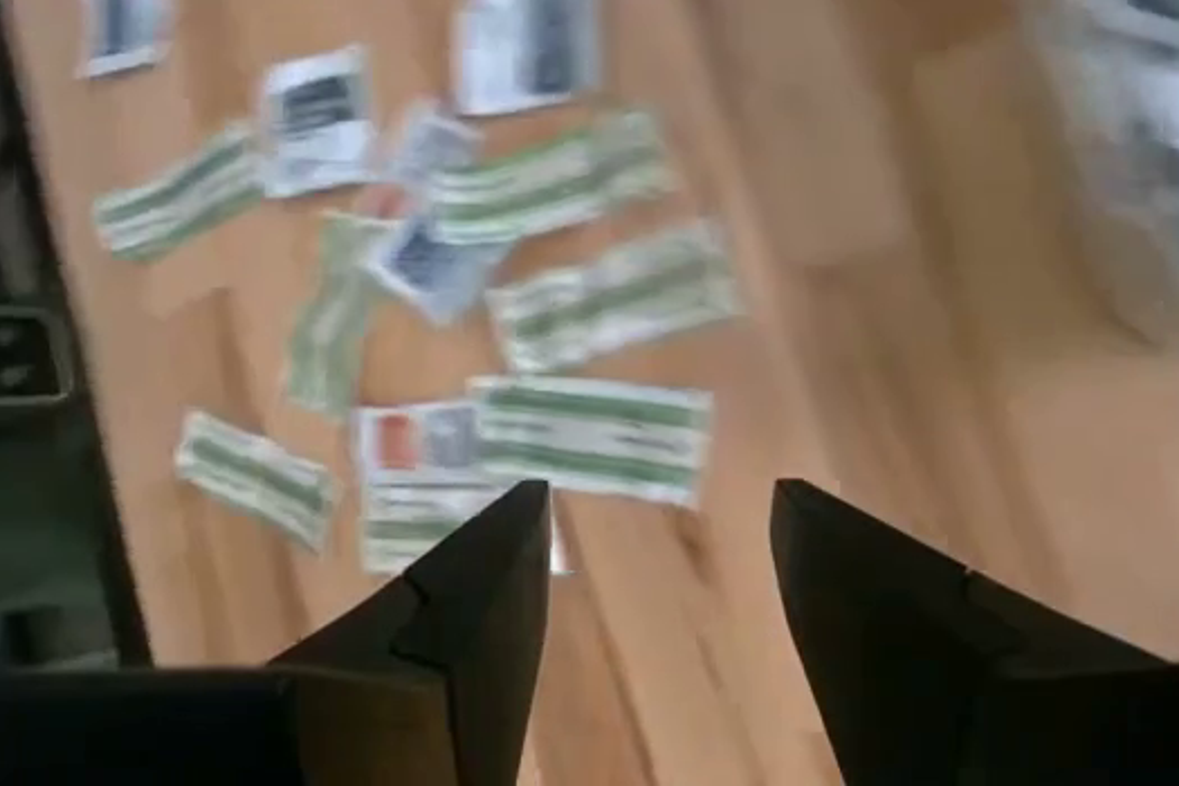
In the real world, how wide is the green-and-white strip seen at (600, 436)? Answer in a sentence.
The green-and-white strip seen at (600, 436) measures 3.9 centimeters across.
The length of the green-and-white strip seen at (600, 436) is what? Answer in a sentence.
Physically, the green-and-white strip seen at (600, 436) is about 8.4 centimeters in length.
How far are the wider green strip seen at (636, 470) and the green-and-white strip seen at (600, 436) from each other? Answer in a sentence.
The distance of the wider green strip seen at (636, 470) from the green-and-white strip seen at (600, 436) is about 1.7 centimeters.
